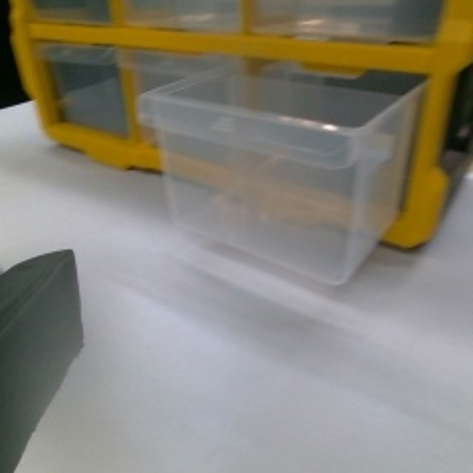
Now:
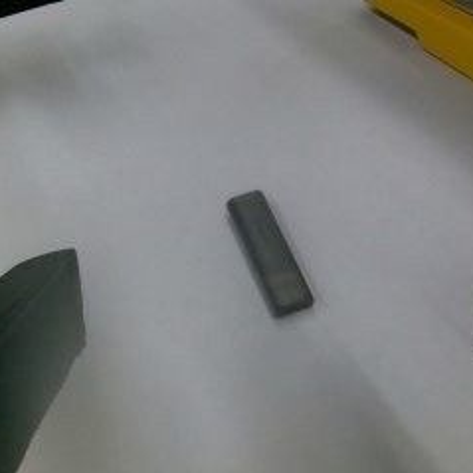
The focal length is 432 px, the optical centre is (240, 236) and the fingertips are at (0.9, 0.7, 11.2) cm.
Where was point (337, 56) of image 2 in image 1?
[34, 172]
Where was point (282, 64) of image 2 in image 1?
out of view
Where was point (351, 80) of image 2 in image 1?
[44, 183]
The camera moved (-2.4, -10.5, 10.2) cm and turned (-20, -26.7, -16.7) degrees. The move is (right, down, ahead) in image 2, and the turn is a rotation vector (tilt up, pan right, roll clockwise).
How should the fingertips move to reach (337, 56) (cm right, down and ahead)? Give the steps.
Match in image 1: (34, 172)
Lens distortion: small
With the camera's turn undone = (34, 172) rotated by (20, 26.7, 16.7) degrees = (287, -15)
Parallax in y = -15 - 56 = -71 px
Pixels from centre = -15 - 236 = -251 px
Depth = (focal length · move down - pixels from centre · move ahead) / parallax = (432 · (-10.5) - (-251) · 10.2) / (-71) = (-4536 - (-2560.2)) / (-71) = -1975.8 / (-71) = 27.8 cm
Right of the camera = (x - centre x) · depth / focal length = (337 - 240) · 27.8 / 432 = 6.2 cm
Down from the camera = (y - centre y) · depth / focal length = (56 - 236) · 27.8 / 432 = -11.6 cm
From the fingertips = (right, down, depth) - fingertips = (6.2, -11.6, 27.8) - (0.9, 0.7, 11.2) = (5.3, -12.3, 16.6) cm
Between the fingers? no
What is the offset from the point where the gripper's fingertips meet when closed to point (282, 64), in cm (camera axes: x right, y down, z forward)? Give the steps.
Match in image 1: out of view, so can't triangulate
Depth ≈ 28.3 cm
Right of the camera = (x - centre x) · depth / focal length = (282 - 240) · 28.3 / 432 = 2.8 cm
Down from the camera = (y - centre y) · depth / focal length = (64 - 236) · 28.3 / 432 = -11.3 cm
From the fingertips = (right, down, depth) - fingertips = (2.8, -11.3, 28.3) - (0.9, 0.7, 11.2) = (1.9, -12.0, 17.1) cm
Between the fingers? no
